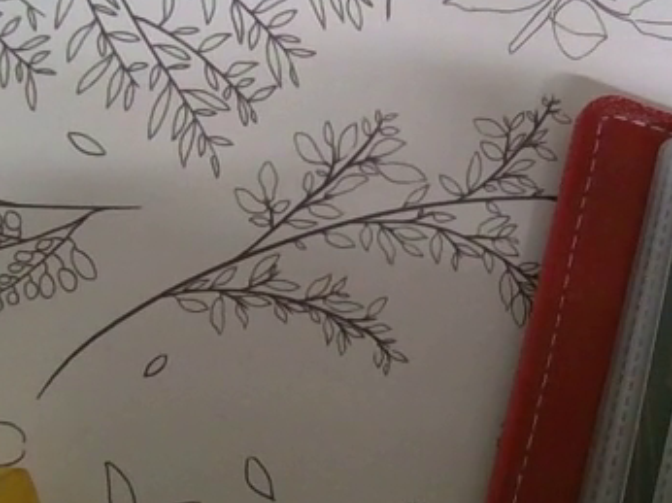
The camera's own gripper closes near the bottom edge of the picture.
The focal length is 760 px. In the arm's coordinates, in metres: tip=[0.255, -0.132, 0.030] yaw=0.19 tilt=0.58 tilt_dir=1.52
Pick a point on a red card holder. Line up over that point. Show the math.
Red card holder: at (620, 133)
Where the gripper would land: (396, 466)
Gap right in the image ≈ 0.034 m
Gap up in the image ≈ 0.048 m
Image right, in the arm's axes = (cos(yaw), sin(yaw)) = (cos(0.19), sin(0.19)) = (0.982, 0.189)
Image up, in the arm's axes = (-sin(yaw), cos(yaw)) = (-0.189, 0.982)
Move = gap right × image right + gap up × image up = 0.034 × (0.982, 0.189) + 0.048 × (-0.189, 0.982) = (0.024, 0.054) m
Goal = tip + move = (0.255, -0.132) + (0.024, 0.054) = (0.279, -0.078) m
Length of the move = √(0.024² + 0.054²) = 0.059 m
Lined up to begin with (within 0.02 m)? 0.059 ≥ 0.02, so no
